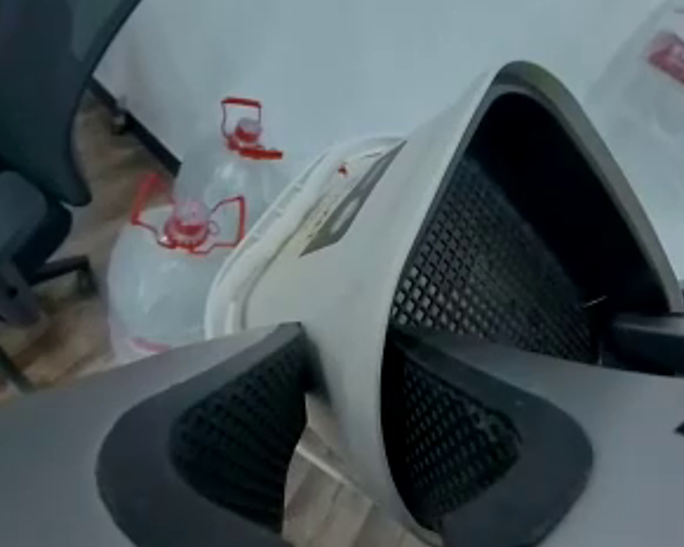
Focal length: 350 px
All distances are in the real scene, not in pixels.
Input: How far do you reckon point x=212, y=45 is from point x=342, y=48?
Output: They're about 41.2 cm apart.
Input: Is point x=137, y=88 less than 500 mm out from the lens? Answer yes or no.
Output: No.
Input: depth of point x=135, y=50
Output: Roughly 94.2 cm.
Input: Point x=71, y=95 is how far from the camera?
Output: Its depth is about 41.1 cm.
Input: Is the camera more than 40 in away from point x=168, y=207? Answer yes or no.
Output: No.
